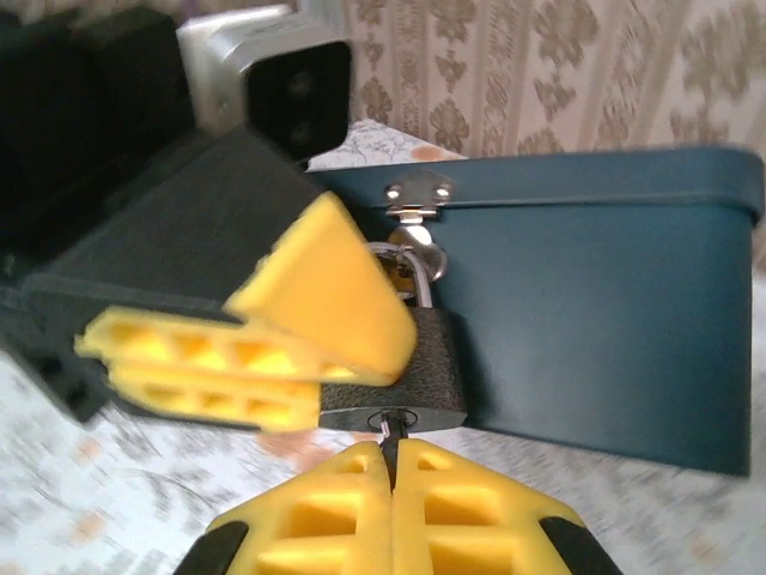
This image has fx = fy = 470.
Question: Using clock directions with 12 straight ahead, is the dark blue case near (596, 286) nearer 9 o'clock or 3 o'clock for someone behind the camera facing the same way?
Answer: 3 o'clock

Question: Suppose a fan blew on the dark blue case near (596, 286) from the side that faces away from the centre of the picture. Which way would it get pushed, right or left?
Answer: left

